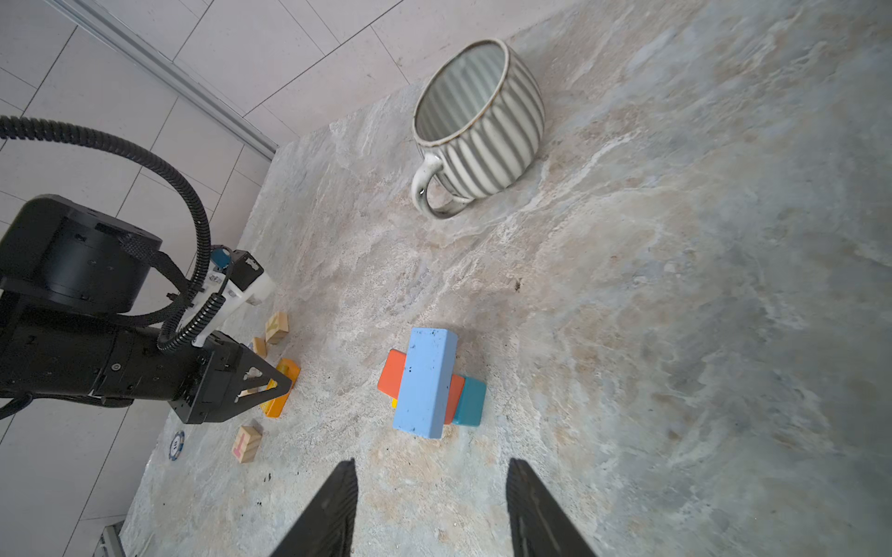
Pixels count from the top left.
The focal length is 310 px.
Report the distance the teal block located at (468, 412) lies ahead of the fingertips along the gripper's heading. Approximately 9.5 cm.
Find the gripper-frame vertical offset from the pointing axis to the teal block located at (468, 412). In the gripper's frame, the vertical correction needed to align with the teal block located at (468, 412) is 7.1 cm down.
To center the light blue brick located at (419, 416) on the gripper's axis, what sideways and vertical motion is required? In the gripper's frame, pointing the fingers straight at the light blue brick located at (419, 416) calls for a shift of 0.4 cm to the left and 5.2 cm down.
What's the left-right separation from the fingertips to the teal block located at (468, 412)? 2.9 cm to the right to line up with the teal block located at (468, 412).
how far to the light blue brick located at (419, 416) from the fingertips Roughly 9.1 cm.
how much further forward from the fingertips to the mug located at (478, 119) Close to 18.0 cm.
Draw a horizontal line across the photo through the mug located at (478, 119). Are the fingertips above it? No.
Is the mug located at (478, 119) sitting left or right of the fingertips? It's right for the mug located at (478, 119).
